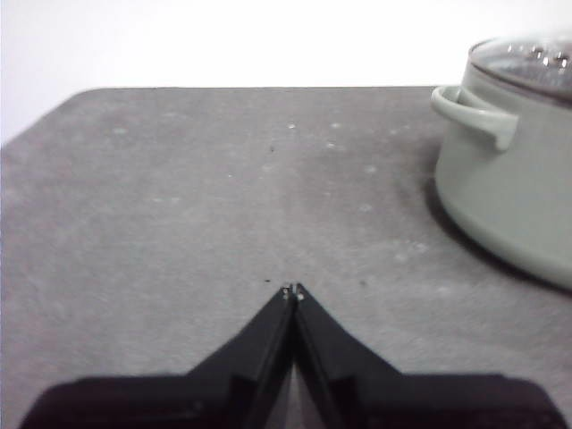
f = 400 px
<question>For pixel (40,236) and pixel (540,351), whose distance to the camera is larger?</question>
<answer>pixel (40,236)</answer>
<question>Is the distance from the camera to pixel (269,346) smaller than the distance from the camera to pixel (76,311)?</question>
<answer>yes</answer>
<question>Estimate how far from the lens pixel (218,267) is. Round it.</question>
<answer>32 cm</answer>
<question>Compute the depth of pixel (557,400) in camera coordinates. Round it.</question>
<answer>23 cm</answer>
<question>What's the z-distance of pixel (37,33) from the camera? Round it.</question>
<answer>67 cm</answer>
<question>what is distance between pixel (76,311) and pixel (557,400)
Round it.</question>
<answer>30 cm</answer>
